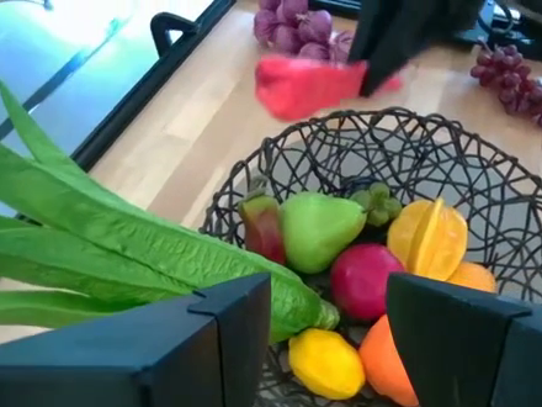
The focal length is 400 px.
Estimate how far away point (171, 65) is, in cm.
58.6
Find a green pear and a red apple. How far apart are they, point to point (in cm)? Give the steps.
Green pear: at (322, 222), depth ≈ 36.5 cm
Red apple: at (362, 267), depth ≈ 34.9 cm
Difference across the image ≈ 5.2 cm
Depth difference = 36.5 − 34.9 = 1.6 cm
Distance = √(difference across the image² + depth difference²) = √(5.2² + 1.6²) = 5.4 cm
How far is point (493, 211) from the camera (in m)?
0.448
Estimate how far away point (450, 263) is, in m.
0.365
